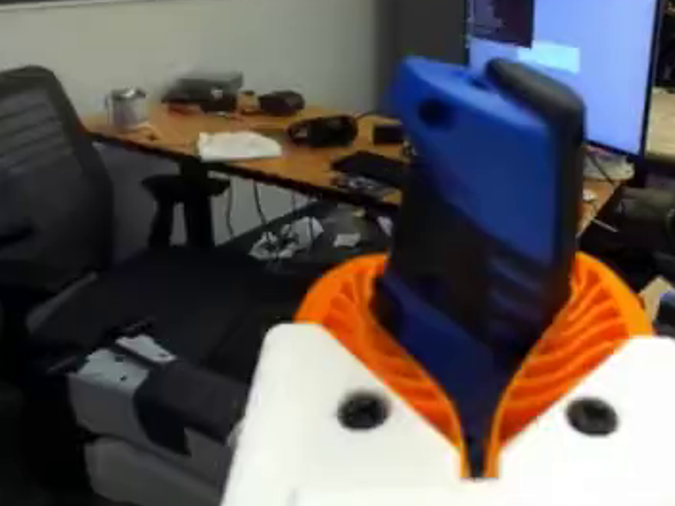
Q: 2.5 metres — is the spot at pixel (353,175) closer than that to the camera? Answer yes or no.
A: Yes
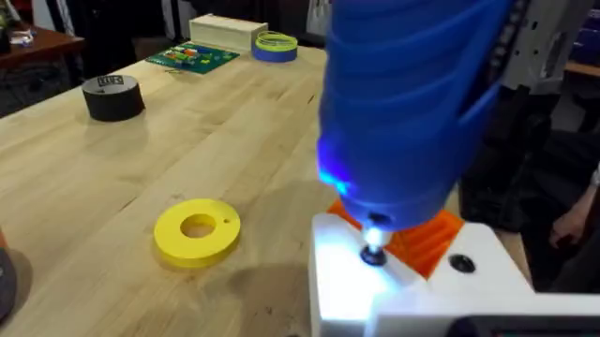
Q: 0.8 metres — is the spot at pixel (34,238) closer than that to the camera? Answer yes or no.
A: Yes
